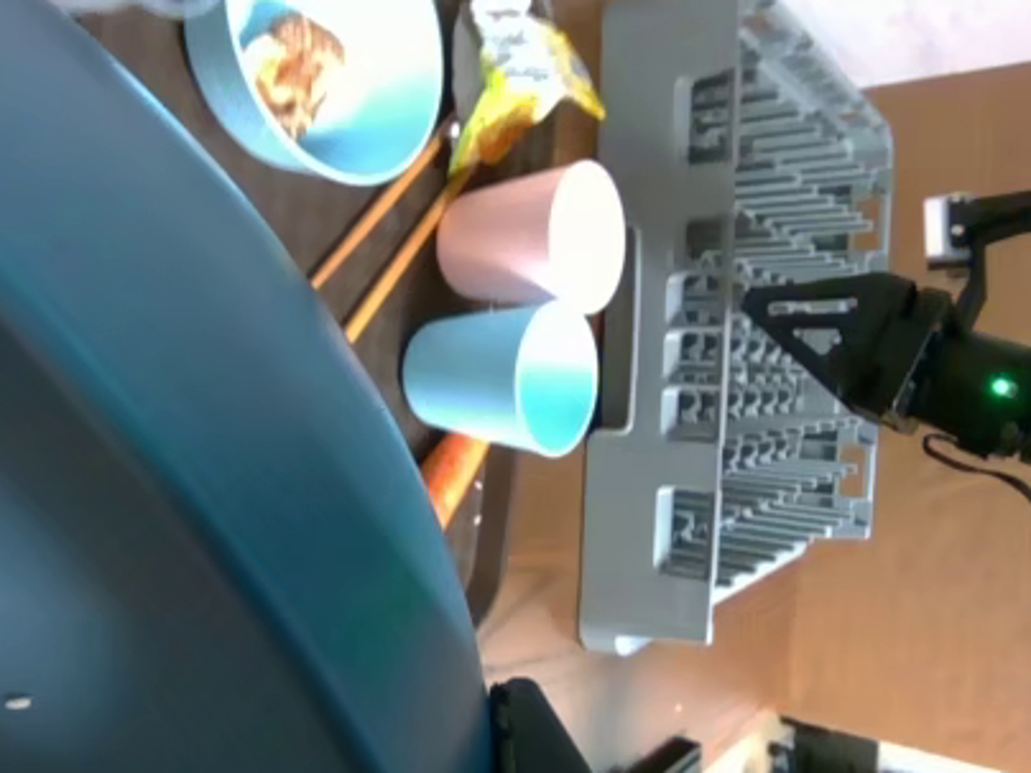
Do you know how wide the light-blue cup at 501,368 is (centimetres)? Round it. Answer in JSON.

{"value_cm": 7}

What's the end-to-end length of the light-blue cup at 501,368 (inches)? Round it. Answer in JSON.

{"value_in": 4}

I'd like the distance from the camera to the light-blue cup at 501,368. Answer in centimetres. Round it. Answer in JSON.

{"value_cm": 40}

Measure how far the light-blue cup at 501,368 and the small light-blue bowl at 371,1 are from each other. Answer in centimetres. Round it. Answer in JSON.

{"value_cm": 18}

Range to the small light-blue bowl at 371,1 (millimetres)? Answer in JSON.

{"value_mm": 387}

